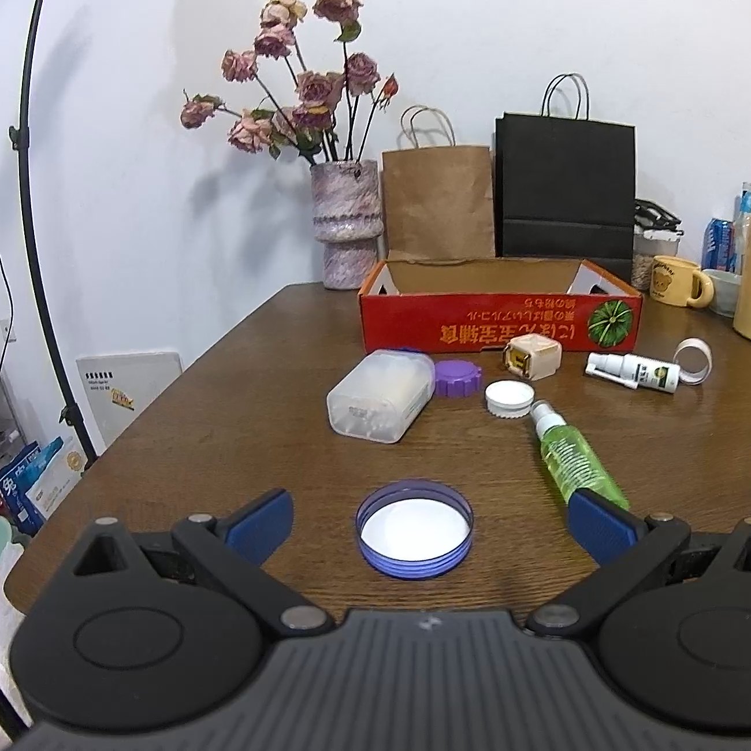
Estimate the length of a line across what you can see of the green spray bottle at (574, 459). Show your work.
Real span ≈ 3.2 cm
Edges: (552, 476), (591, 448)
Span in the image = √((591 − 552)² + (476 − 448)²) = 48 px
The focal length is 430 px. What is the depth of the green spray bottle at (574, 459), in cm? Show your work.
Distance from the camera = focal length × real span ÷ span in the image = 430 × 3.2 ÷ 48 = 28.7 cm
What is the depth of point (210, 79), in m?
0.681
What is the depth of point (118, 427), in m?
1.080
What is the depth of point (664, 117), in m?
0.700
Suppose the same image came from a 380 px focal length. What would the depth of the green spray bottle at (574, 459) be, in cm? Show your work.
Distance from the camera = focal length × real span ÷ span in the image = 380 × 3.2 ÷ 48 = 25.3 cm
